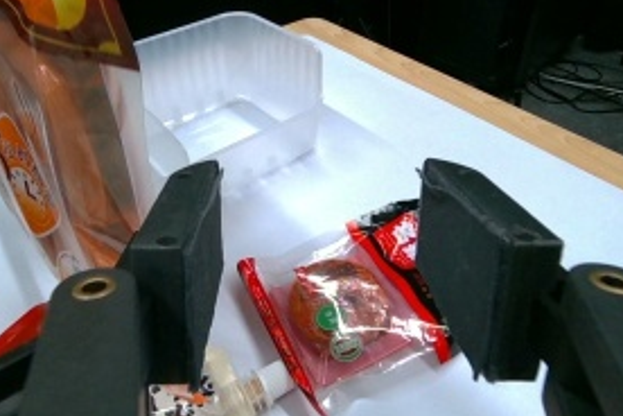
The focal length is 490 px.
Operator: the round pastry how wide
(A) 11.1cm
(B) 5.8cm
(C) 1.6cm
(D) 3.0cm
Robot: B
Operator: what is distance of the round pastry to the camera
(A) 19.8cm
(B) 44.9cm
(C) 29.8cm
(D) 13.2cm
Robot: C
